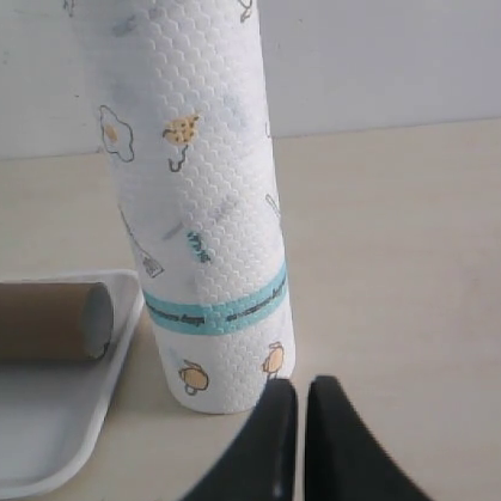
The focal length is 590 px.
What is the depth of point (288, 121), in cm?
67.0
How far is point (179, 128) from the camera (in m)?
0.250
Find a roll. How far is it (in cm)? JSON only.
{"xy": [173, 66], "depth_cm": 23.7}
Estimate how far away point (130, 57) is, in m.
0.234
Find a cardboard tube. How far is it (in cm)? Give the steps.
Location: (23, 322)
Endpoints: (19, 282), (19, 360)
Size in pixels = 360 - 282 = 78 px
True size ≈ 5.0 cm
Distance = focal length · true size / size in pixels = 590 · 5.0 / 78 = 37.8 cm
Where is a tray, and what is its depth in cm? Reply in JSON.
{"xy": [12, 429], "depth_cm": 35.1}
